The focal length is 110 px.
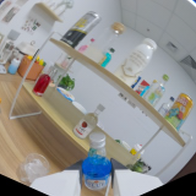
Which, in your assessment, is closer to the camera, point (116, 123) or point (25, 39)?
point (25, 39)

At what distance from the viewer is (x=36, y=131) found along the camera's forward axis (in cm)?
36.3

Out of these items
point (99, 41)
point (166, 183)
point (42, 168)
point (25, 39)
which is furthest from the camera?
point (166, 183)

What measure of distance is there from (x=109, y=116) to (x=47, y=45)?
1.642 m

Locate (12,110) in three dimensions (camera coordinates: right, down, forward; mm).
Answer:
(-362, 45, 346)

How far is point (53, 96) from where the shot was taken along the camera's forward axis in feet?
1.226

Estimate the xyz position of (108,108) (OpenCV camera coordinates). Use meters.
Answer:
(0.204, 0.201, 2.075)

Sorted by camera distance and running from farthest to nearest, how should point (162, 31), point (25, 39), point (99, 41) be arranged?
point (162, 31)
point (25, 39)
point (99, 41)

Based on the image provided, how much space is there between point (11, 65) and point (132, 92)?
2.598ft

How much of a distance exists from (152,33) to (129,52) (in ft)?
2.284

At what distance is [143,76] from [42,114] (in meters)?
1.944

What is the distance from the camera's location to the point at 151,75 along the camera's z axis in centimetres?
191.4

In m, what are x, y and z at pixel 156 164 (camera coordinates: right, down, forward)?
(1.352, 1.470, 1.804)

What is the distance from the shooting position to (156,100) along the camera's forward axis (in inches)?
8.90

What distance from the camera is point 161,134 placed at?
1.827m

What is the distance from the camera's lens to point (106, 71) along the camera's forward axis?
8.77 inches

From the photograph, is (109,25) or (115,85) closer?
(115,85)

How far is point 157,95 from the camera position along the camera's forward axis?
223 millimetres

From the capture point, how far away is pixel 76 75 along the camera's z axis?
222.0 centimetres

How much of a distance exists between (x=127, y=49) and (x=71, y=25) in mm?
1316

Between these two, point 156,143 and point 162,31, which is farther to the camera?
point 156,143

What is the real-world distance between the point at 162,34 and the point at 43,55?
203.5 centimetres

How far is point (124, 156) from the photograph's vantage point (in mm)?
326
